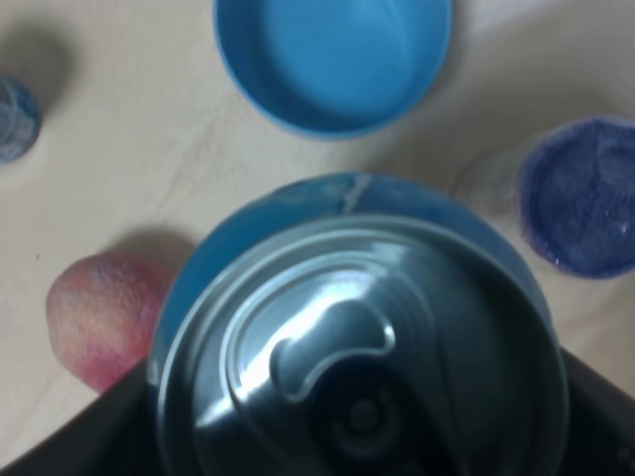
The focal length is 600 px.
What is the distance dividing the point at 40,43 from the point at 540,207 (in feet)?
0.922

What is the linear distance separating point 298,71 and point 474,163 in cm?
11.0

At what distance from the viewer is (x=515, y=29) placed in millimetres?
349

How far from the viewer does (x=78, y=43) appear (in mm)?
342

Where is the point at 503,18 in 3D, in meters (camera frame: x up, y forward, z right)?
(0.124, 0.349, 0.107)

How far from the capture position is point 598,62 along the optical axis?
13.84 inches

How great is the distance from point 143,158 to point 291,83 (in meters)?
0.095

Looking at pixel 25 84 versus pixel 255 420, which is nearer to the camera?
pixel 255 420

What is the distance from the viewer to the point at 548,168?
0.223 meters

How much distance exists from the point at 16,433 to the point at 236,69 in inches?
9.56

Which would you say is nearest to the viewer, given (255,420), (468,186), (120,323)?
(255,420)

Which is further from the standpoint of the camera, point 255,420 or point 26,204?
point 26,204

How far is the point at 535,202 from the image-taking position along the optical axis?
0.740 ft

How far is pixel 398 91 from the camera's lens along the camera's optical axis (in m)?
0.331

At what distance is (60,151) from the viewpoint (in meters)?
0.344

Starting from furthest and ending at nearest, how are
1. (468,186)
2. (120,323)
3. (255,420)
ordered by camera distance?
(468,186), (120,323), (255,420)

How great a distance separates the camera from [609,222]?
223mm

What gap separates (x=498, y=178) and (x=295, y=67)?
0.132 metres

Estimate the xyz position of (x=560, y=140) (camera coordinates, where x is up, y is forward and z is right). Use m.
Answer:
(0.034, 0.220, 0.088)

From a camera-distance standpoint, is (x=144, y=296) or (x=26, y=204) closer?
(x=144, y=296)

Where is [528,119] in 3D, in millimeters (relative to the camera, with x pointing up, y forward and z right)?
(67, 351, 122)

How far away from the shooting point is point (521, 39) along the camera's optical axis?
34.9 centimetres

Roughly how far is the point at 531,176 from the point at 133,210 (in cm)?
22.1
